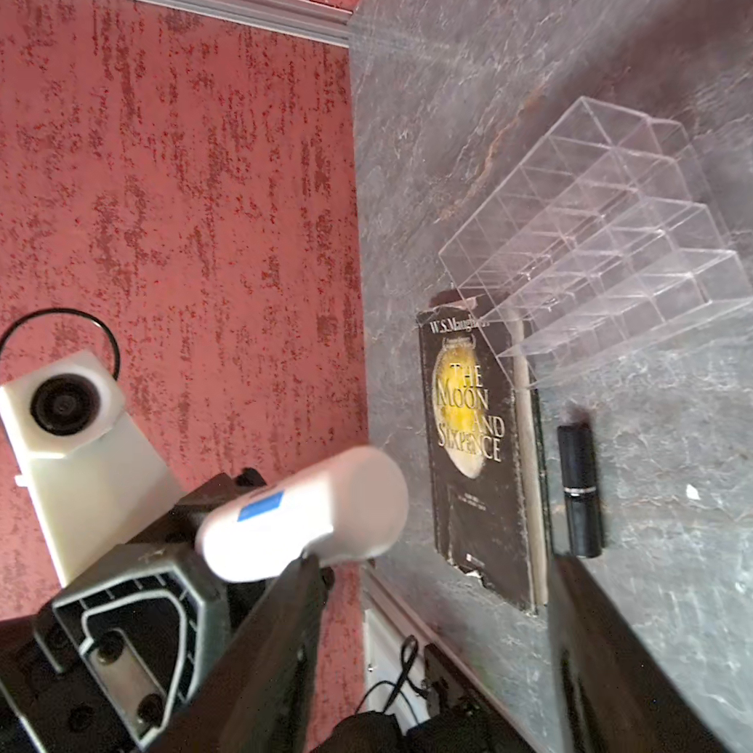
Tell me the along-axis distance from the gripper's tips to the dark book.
25.5 cm
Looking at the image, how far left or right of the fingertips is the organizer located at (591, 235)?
10.3 cm right
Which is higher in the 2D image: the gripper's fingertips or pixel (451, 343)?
pixel (451, 343)
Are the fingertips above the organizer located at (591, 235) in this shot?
no
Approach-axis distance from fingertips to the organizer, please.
23.7 cm
